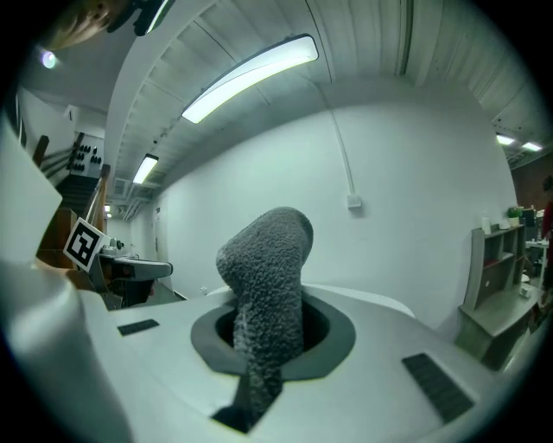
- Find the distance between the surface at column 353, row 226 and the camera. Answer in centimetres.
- Approximately 81.1 cm
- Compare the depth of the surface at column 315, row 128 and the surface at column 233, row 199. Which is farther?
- The surface at column 233, row 199
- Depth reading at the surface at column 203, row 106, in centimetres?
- Approximately 80.4 cm
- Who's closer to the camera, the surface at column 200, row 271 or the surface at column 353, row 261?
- The surface at column 353, row 261
